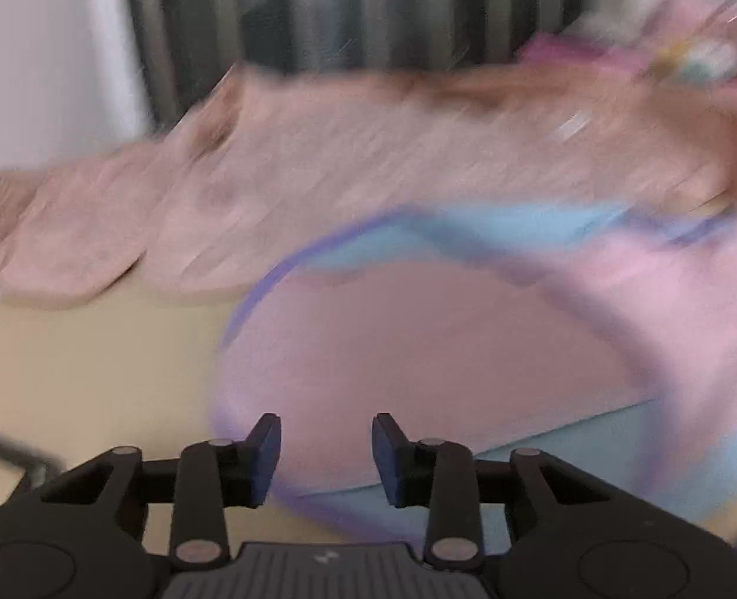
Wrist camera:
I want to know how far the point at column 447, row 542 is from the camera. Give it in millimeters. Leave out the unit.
61
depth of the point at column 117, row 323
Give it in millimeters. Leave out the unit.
278
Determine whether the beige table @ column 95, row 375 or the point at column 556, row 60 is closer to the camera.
beige table @ column 95, row 375
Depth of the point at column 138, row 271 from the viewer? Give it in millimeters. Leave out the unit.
318
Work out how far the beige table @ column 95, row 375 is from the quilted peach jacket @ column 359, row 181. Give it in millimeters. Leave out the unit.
307
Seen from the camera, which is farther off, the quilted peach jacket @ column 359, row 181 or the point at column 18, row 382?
quilted peach jacket @ column 359, row 181
